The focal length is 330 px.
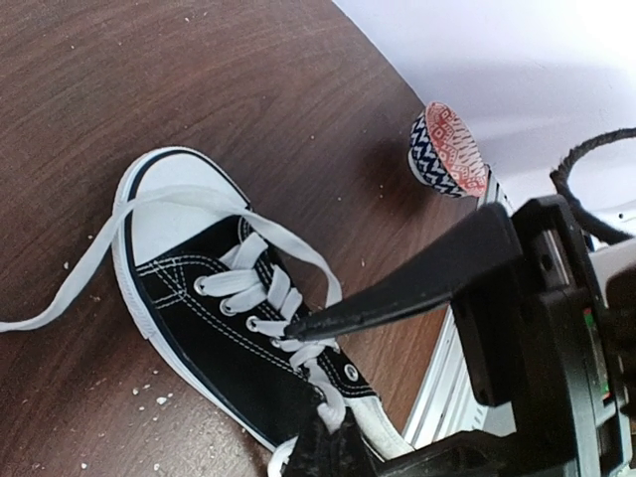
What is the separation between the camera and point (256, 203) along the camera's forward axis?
0.760 feet

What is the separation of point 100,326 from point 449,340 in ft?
1.028

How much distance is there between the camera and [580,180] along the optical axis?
463mm

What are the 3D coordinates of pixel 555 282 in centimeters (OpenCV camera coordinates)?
(6.7, 1.0, 8.3)

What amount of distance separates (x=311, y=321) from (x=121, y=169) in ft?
0.527

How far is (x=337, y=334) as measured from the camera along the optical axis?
0.329 ft

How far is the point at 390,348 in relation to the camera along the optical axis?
27.4cm

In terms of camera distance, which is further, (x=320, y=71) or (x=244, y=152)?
(x=320, y=71)

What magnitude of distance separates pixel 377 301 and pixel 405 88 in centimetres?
41.8

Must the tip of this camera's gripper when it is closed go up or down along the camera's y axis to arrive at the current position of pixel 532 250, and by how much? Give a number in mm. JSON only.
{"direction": "up", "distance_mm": 52}

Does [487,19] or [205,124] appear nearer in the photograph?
[205,124]

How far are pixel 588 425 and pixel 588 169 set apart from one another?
1.847 feet

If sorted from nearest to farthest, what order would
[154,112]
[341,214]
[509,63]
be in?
[154,112] < [341,214] < [509,63]

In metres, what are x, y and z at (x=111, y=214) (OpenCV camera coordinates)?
(-0.126, -0.020, 0.168)

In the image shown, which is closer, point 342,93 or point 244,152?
point 244,152

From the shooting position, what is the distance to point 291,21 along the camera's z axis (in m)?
0.315

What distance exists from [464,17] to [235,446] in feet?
1.814

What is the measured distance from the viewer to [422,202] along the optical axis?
362mm

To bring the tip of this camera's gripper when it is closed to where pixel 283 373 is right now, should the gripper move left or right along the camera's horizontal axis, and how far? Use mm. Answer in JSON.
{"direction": "left", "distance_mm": 25}

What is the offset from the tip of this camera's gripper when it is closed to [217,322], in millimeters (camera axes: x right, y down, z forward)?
(-56, -16, 66)

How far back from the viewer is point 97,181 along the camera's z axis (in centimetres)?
16.5

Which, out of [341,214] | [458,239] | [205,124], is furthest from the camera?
[341,214]

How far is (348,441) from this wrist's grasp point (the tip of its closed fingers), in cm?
2.2

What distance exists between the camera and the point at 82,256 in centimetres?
14.0

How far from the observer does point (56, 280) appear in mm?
139

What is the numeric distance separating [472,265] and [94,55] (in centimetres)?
26.9

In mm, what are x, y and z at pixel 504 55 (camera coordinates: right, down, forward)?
(260, -283, 387)
